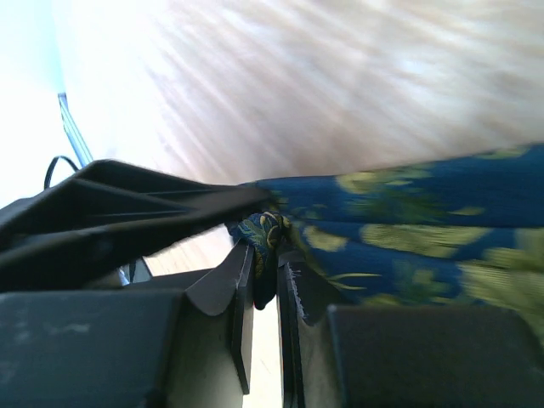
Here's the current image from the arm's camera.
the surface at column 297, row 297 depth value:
82 mm
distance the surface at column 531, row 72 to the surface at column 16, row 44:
720 mm
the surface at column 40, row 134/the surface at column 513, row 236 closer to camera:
The surface at column 513, row 236
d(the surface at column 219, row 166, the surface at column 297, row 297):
128 mm
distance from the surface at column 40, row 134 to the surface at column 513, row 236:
807 mm
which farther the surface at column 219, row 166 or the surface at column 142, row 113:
The surface at column 142, row 113
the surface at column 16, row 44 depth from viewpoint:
549 mm
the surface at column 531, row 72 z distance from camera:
72 mm
